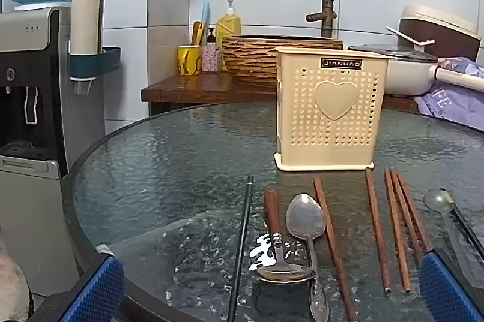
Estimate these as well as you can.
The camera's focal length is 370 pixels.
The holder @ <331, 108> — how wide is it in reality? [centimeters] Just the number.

13.5

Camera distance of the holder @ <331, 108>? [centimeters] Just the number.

46.0

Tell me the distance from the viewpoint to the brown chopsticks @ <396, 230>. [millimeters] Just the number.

336

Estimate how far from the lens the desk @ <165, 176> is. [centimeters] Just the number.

45.7

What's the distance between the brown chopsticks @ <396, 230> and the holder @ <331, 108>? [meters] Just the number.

0.184

